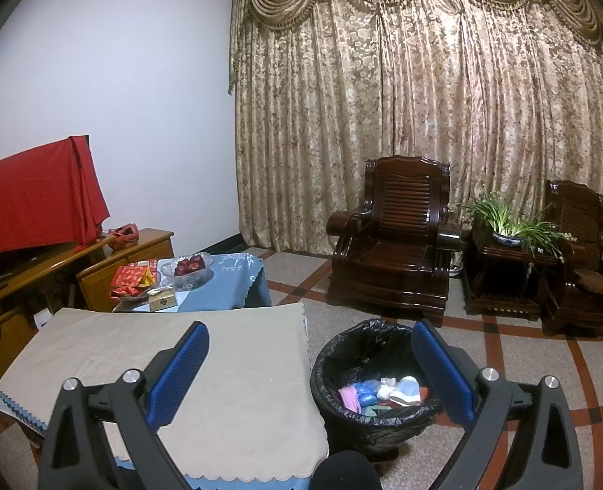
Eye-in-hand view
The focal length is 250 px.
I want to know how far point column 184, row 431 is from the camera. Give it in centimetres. 40.4cm
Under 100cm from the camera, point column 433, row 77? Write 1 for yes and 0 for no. 0
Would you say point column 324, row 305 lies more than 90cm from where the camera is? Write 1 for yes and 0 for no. 1
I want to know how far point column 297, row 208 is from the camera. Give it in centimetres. 264.3cm
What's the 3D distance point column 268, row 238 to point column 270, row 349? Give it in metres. 2.294m
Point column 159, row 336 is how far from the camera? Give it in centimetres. 73.4cm
